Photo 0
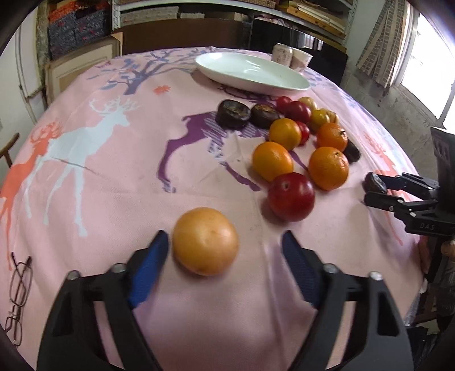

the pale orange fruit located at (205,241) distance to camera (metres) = 0.096
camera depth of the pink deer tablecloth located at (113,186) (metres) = 0.135
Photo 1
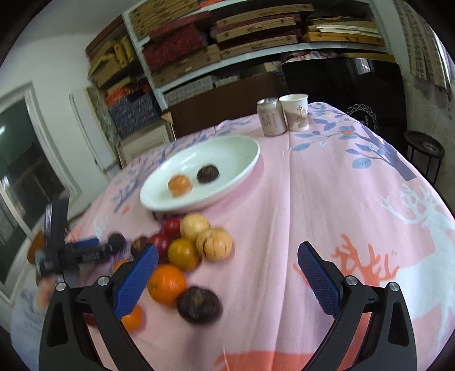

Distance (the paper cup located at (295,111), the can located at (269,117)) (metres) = 0.065
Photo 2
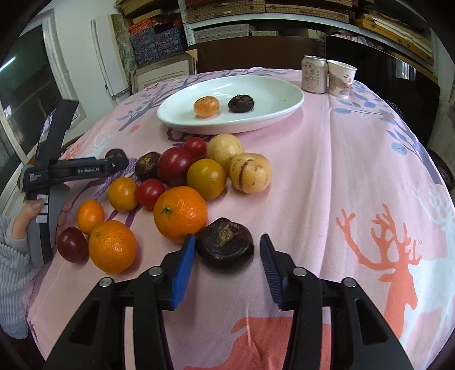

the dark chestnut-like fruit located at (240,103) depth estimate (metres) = 0.250
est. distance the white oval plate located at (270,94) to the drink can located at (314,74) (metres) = 0.127
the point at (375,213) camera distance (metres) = 0.123
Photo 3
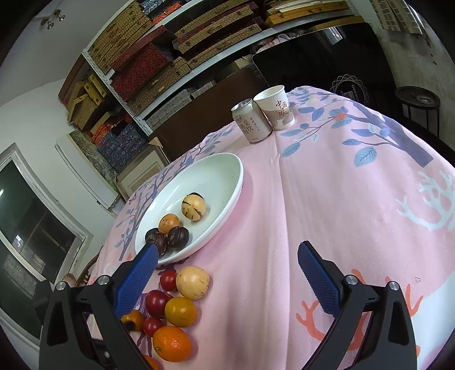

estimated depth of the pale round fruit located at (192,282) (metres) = 0.172
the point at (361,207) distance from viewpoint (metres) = 0.136
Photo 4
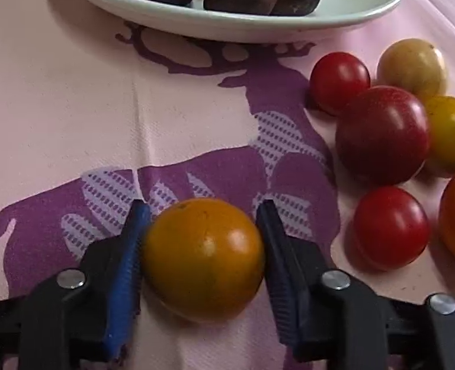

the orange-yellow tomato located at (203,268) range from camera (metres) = 0.095
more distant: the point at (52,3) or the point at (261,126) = point at (52,3)
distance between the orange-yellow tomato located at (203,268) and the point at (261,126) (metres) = 0.084
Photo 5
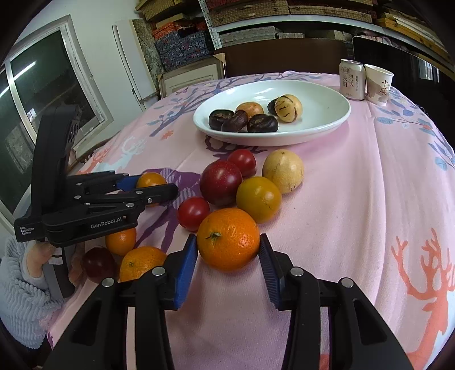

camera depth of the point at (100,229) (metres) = 0.102
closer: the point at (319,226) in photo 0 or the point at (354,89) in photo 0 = point at (319,226) in photo 0
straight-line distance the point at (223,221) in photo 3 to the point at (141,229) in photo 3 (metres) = 0.220
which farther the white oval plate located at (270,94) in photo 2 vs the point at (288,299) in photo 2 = white oval plate located at (270,94) in photo 2
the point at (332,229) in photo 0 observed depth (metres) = 0.141
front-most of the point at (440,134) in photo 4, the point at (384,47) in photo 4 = point at (440,134) in photo 4
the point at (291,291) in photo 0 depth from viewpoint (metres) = 0.106
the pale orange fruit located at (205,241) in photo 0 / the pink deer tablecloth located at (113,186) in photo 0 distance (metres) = 0.102
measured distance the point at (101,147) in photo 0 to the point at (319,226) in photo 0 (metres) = 0.240
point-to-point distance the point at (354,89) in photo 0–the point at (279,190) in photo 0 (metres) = 1.812
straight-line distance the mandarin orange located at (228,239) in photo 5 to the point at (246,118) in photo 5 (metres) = 0.165
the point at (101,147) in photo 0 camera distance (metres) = 0.158
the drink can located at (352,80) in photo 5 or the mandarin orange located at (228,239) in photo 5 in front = mandarin orange
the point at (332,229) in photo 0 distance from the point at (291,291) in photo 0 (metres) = 0.074
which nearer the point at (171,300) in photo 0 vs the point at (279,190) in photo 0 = point at (171,300) in photo 0
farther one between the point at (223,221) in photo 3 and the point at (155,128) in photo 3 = point at (155,128) in photo 3
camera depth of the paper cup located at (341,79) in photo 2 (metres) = 0.262
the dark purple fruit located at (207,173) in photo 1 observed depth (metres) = 0.313
